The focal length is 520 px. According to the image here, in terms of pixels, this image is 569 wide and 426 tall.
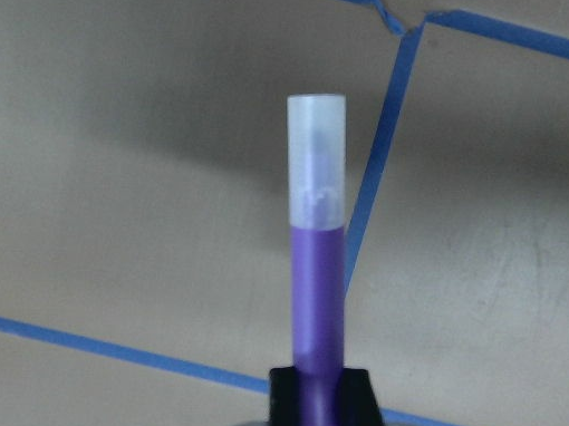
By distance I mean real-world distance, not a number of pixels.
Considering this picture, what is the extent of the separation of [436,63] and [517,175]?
0.259 ft

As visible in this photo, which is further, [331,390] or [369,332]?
[369,332]

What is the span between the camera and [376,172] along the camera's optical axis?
29.5 cm

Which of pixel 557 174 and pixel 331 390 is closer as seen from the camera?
pixel 331 390

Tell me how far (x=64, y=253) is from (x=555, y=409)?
32.1cm

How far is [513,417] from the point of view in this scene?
12.93 inches

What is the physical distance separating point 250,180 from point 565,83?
0.181 m

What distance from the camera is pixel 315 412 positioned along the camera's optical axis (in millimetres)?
158

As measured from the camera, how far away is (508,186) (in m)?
0.294

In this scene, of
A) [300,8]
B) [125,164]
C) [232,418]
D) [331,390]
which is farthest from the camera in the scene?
[232,418]

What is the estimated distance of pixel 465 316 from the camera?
0.314 m

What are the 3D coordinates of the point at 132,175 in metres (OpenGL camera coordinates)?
(-0.089, 0.022, -0.301)

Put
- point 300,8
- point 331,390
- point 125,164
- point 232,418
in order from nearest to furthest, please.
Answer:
1. point 331,390
2. point 300,8
3. point 125,164
4. point 232,418

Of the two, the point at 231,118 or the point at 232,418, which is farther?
the point at 232,418

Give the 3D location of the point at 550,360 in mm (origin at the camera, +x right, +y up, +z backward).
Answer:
(164, -91, -318)

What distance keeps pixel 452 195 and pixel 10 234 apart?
26.3cm

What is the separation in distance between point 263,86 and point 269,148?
35 millimetres

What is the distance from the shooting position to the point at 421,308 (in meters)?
0.314

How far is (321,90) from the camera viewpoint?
286mm

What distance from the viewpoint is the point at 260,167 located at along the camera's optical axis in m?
0.297

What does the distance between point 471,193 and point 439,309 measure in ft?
0.240

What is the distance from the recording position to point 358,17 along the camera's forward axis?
276mm

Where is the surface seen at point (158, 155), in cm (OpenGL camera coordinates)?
(-7.2, 3.3, -29.7)
